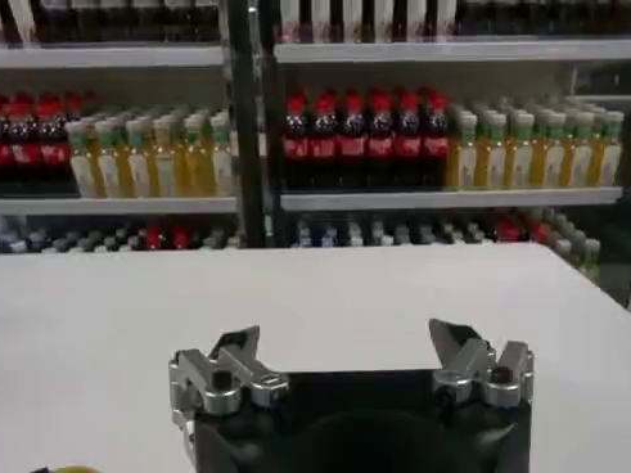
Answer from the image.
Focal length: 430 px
**What's the depth to the point at column 503, row 28, in cm?**
Maybe 101.4 cm.

**In this picture, how far from the camera is the point at column 13, row 352, in cm?**
Roughly 41.8 cm from the viewpoint.

**please estimate depth for the point at column 72, row 237
(Unit: cm)**
Looks like 130.5 cm.

